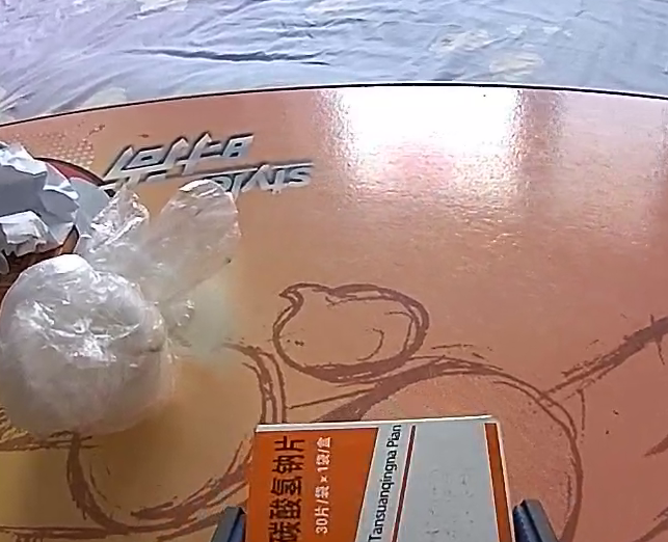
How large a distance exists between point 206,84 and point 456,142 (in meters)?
0.634

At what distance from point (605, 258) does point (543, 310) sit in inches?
1.16

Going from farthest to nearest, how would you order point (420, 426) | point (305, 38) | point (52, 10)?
point (52, 10) > point (305, 38) > point (420, 426)

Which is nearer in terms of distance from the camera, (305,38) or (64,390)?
(64,390)

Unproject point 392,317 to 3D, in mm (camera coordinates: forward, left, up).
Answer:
(172, -16, -12)

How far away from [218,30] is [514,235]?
837 millimetres

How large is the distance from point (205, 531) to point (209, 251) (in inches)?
2.93

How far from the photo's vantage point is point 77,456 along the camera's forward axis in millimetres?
156

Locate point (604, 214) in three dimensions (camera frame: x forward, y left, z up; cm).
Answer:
(18.9, -8.4, 2.0)

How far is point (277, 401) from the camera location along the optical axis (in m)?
0.158

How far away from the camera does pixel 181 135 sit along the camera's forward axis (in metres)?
0.261

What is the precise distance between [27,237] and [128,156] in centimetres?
8.4

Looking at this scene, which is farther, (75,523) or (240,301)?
(240,301)

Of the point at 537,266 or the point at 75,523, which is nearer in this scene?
the point at 75,523

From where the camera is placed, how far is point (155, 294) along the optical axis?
0.536 feet

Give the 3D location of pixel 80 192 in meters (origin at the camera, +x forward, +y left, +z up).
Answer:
(0.244, 0.102, 0.034)

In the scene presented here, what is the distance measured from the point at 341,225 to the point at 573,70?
640 millimetres

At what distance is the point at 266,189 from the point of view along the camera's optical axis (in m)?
0.221

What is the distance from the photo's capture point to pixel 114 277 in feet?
0.471

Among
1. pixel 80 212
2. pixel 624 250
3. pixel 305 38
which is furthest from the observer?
pixel 305 38

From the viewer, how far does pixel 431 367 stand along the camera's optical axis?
0.159 m

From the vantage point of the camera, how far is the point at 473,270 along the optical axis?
18.0 cm

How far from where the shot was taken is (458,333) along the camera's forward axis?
0.165 metres
